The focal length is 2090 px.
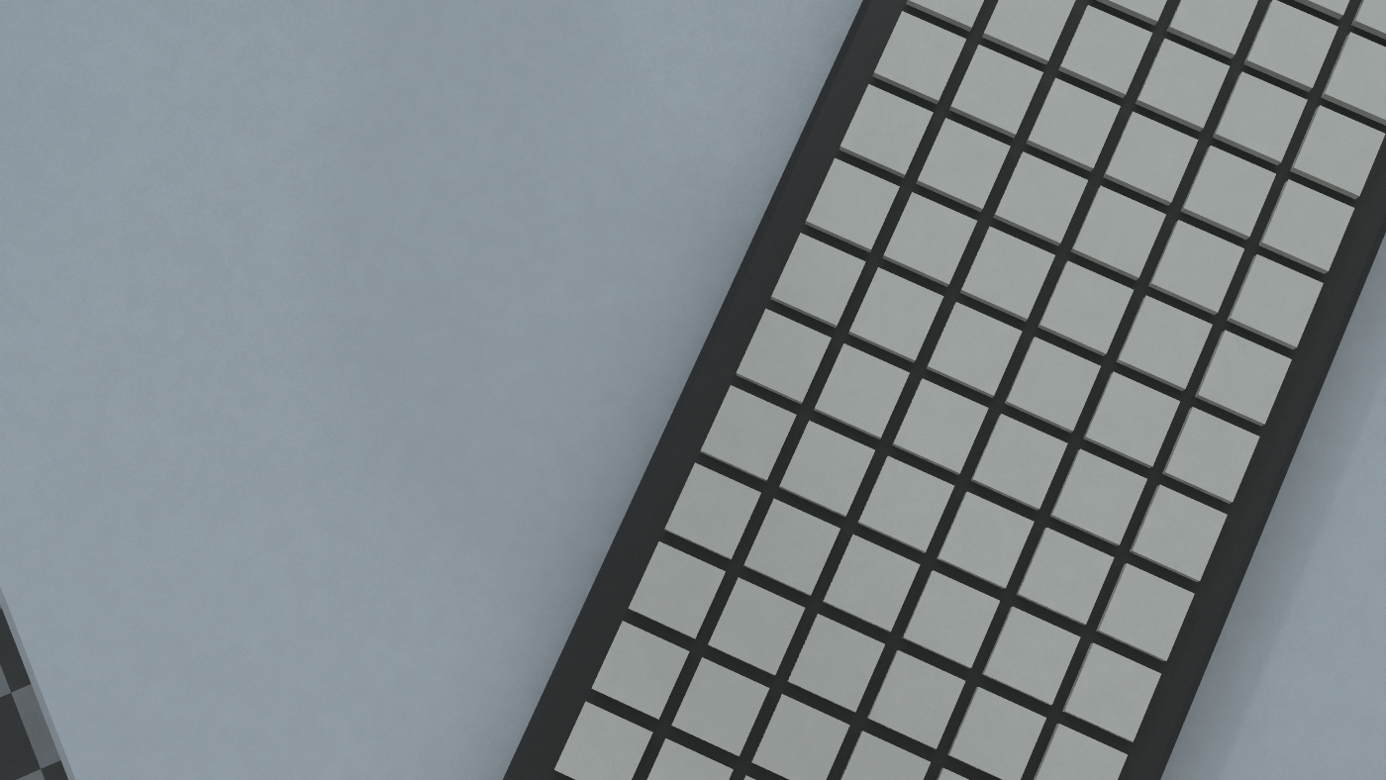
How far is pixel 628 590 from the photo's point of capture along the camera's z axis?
1.503 ft

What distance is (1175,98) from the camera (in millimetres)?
474

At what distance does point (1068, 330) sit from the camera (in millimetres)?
465

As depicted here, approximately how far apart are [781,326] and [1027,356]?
5.5 cm

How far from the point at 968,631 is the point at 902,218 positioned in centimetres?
9.3

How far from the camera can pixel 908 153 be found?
47.1 centimetres

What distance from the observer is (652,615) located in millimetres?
454

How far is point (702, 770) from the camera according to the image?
0.449m

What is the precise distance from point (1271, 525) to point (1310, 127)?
0.091m

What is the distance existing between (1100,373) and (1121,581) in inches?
1.84

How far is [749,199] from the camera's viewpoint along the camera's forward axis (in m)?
0.487

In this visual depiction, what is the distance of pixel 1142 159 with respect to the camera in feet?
1.547

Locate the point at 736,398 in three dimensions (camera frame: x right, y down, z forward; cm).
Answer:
(1.0, 0.2, 46.2)

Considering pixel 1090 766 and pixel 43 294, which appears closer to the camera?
pixel 1090 766

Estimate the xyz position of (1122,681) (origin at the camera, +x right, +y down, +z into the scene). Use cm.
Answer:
(9.3, 6.3, 45.3)

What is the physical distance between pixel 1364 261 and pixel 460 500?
0.211 m

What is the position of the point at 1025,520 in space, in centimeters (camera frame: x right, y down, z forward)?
(7.3, 2.9, 45.8)

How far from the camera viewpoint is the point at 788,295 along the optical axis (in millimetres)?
466

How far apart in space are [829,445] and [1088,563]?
0.062 metres
